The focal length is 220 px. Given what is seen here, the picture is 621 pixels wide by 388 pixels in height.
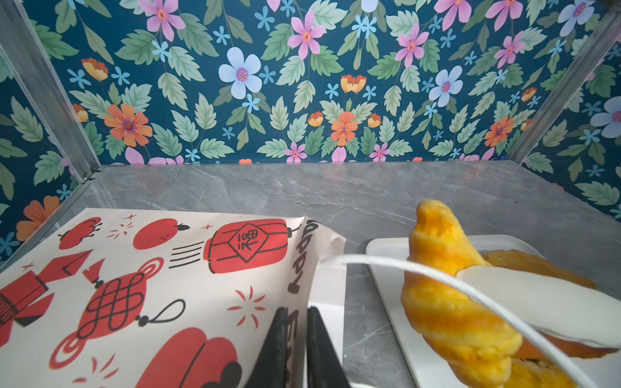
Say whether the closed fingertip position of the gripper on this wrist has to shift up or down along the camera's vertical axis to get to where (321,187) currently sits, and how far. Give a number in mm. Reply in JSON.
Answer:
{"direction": "up", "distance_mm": 70}

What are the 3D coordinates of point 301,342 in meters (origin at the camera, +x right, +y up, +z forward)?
(0.001, -0.051, 0.080)

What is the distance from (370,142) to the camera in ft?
1.925

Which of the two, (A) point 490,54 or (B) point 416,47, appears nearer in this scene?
(B) point 416,47

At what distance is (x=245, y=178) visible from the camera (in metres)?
0.472

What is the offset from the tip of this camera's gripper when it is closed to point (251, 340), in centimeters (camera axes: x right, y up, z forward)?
(-2.0, -0.9, 0.3)

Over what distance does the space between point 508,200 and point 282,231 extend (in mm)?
620

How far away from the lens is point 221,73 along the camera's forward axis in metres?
0.440

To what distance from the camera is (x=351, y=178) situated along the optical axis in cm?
51.3

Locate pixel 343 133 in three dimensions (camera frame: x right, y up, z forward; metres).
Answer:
(0.117, 0.153, 0.561)

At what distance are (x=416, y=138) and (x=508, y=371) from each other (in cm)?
56.9

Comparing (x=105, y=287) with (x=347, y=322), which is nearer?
(x=105, y=287)

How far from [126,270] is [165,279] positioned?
1.41 inches

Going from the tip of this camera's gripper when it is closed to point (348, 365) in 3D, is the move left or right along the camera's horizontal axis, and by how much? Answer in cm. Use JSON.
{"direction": "right", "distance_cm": 5.5}

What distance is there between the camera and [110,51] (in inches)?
15.34

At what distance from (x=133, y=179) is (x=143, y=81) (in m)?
0.181

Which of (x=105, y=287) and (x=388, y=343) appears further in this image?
(x=388, y=343)

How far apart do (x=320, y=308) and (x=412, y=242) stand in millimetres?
105

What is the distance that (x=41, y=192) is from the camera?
1.313ft

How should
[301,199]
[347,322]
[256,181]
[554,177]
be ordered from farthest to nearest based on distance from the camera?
[554,177]
[256,181]
[301,199]
[347,322]

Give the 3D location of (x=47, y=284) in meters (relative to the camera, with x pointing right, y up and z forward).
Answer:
(-0.165, -0.054, 0.141)

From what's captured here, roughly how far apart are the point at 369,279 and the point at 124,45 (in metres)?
0.560

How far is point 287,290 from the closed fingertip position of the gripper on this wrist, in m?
0.015

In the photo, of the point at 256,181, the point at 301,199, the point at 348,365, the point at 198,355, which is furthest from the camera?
the point at 256,181

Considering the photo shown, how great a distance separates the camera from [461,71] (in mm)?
523

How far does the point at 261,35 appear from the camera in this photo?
0.419 metres

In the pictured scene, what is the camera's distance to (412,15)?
441 millimetres
